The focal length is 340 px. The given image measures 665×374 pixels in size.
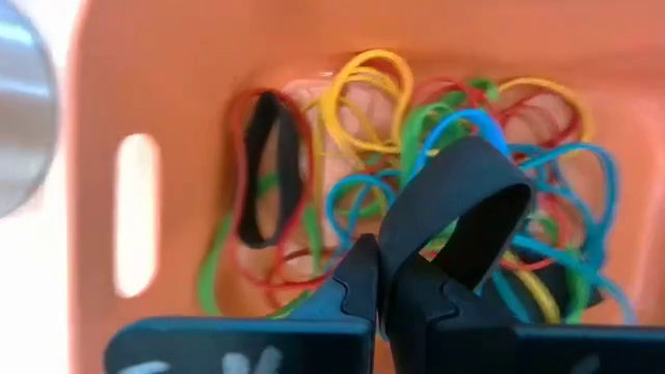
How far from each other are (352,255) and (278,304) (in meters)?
0.074

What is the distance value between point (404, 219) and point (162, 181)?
7.3 cm

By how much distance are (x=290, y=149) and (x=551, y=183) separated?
10.3cm

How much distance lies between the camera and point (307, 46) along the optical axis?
0.122 meters

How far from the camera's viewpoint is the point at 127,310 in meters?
0.095

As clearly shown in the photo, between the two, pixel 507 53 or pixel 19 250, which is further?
pixel 19 250

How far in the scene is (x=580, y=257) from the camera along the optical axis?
5.11 inches

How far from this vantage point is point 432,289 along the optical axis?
6.8cm

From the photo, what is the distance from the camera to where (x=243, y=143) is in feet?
0.417

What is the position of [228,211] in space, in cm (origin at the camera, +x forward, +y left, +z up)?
(13.6, 4.3, -0.8)

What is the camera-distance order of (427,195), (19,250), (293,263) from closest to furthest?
(427,195) < (293,263) < (19,250)

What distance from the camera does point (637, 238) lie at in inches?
5.26

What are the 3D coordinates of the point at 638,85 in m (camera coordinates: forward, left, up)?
(0.125, -0.113, 0.039)

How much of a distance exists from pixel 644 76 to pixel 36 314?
29.3 cm

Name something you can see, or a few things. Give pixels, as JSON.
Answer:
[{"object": "wide black rubber band", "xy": [469, 197]}]

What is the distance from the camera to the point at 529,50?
117 mm

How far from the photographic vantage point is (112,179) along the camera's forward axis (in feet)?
0.283

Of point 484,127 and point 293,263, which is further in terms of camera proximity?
point 293,263
